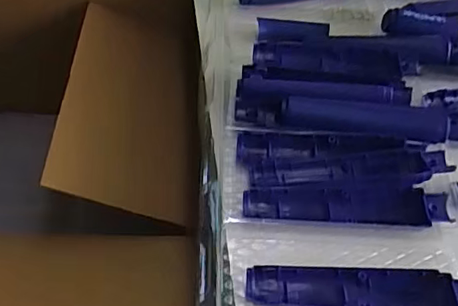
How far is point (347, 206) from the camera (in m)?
0.432
